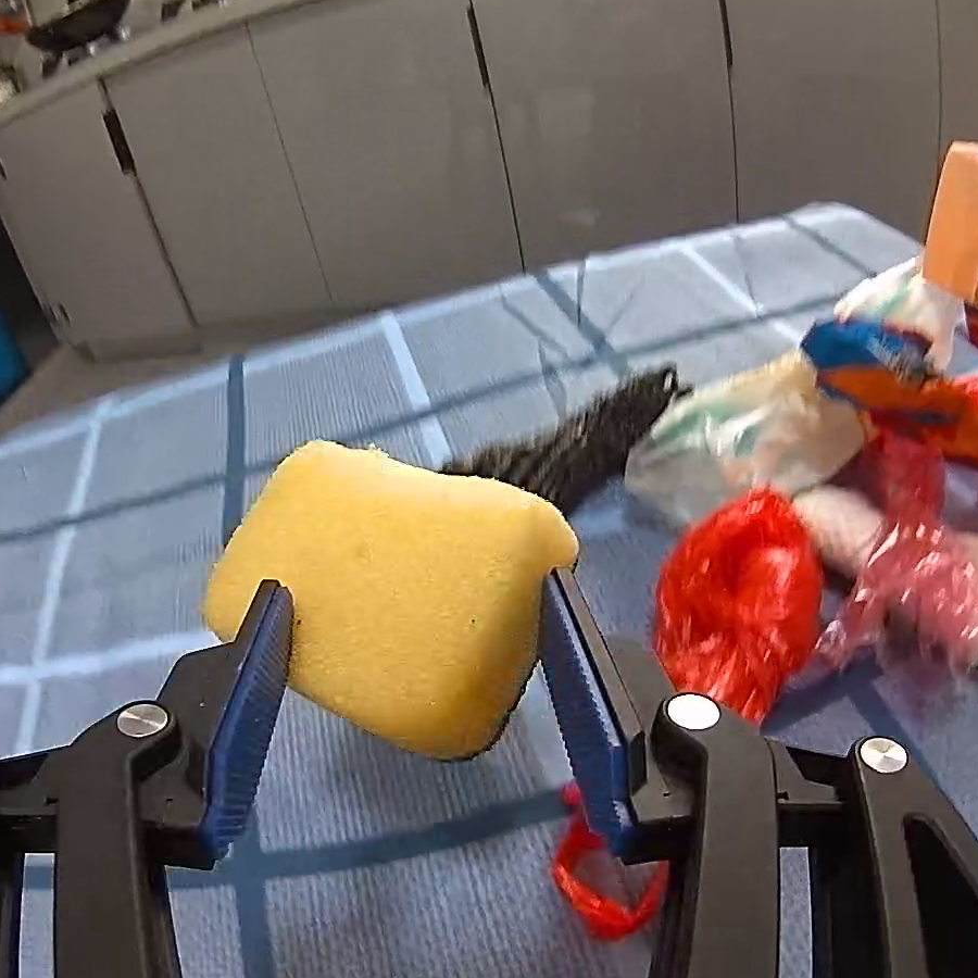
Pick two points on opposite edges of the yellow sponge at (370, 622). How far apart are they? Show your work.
True size ≈ 4.8 cm
Edge pixels: (334, 713), (431, 471)
Size in pixels = √((431 - 334)² + (713 - 471)²) = 261 px
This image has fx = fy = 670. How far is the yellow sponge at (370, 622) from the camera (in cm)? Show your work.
Depth = focal length · true size / size in pixels = 670 · 4.8 / 261 = 12.3 cm
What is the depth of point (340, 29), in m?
1.062
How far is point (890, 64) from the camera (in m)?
0.809
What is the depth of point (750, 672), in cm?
15.7
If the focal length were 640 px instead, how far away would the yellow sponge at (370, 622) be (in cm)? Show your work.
Depth = focal length · true size / size in pixels = 640 · 4.8 / 261 = 11.8 cm
